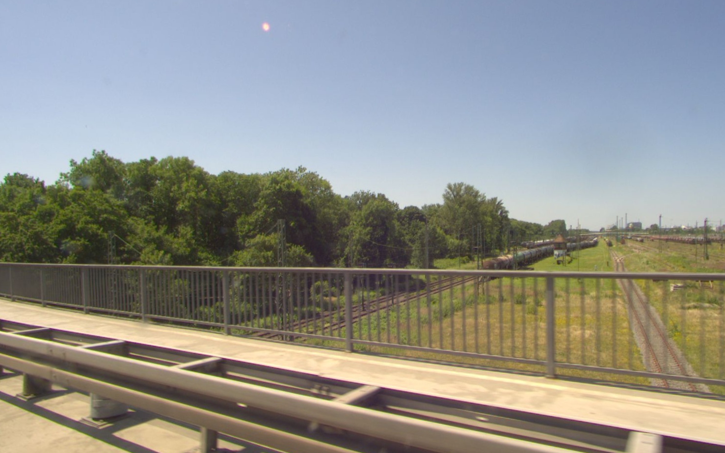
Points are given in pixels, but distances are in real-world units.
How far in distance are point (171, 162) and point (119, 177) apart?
8085mm

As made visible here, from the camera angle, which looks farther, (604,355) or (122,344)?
(604,355)

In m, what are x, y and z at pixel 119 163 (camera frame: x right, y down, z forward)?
(-37.87, -9.29, 77.78)

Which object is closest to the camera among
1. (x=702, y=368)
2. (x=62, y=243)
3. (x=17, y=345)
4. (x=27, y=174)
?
(x=17, y=345)

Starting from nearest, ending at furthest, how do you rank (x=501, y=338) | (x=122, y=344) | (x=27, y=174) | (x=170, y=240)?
(x=122, y=344) < (x=501, y=338) < (x=170, y=240) < (x=27, y=174)

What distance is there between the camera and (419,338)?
4480 cm

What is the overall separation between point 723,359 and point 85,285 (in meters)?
41.7

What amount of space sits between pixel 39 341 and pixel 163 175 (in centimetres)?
8214

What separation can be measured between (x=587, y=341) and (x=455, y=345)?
12.1 m

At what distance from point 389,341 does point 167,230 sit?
169ft

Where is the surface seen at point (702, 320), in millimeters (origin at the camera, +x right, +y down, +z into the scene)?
(37645, 9946, 51115)

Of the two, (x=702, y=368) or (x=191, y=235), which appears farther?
(x=191, y=235)

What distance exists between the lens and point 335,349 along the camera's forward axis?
126 feet

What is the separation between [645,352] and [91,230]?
59530mm

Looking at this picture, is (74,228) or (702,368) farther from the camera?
(74,228)

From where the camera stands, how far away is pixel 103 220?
6338 cm

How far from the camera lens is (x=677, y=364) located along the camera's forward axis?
35.5 meters

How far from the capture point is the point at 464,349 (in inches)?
1613

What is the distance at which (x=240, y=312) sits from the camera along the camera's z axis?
23.2 ft

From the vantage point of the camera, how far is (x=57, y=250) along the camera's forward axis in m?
56.8

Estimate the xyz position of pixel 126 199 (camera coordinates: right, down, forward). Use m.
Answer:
(-37.54, -4.10, 79.31)

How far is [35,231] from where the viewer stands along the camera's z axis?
52976mm

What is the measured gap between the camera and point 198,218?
78.8 metres
